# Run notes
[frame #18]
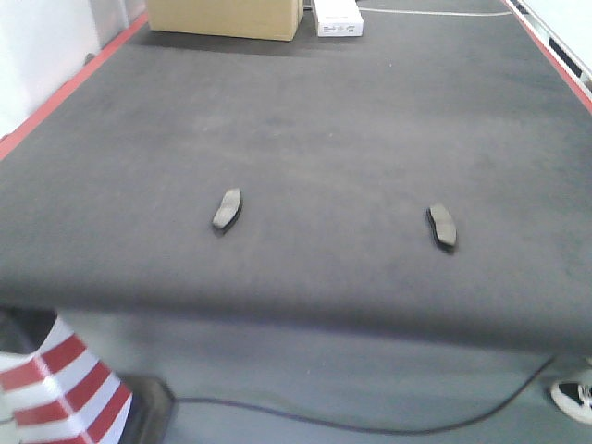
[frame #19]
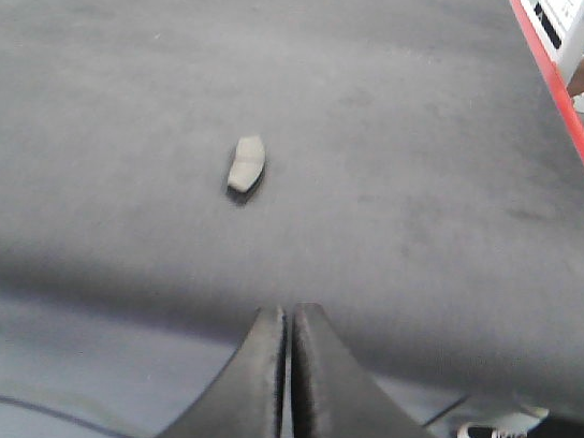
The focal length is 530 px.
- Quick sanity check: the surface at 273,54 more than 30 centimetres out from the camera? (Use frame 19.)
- Yes.
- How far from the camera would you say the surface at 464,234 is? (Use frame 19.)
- Around 55.8 centimetres.
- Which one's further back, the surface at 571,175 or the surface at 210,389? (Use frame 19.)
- The surface at 571,175.
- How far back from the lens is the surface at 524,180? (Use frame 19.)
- Around 64.0 centimetres.
